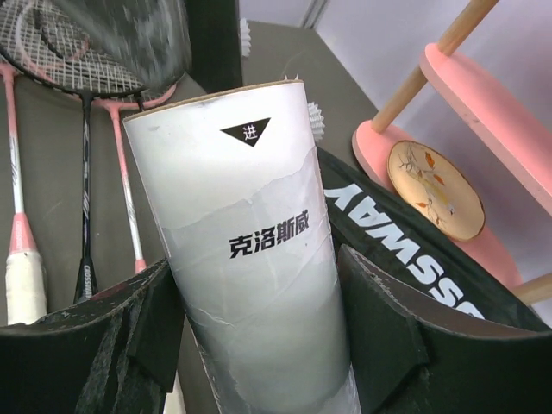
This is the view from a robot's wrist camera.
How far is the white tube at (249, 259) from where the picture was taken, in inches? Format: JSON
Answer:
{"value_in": 4}
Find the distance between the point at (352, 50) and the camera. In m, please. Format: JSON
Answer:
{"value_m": 0.79}
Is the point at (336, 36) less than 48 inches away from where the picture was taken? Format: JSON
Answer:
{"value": true}
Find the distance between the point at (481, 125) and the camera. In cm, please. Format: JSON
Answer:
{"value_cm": 41}
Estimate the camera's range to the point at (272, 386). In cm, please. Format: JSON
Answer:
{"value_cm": 10}
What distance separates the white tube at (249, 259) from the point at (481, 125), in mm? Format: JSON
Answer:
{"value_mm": 427}
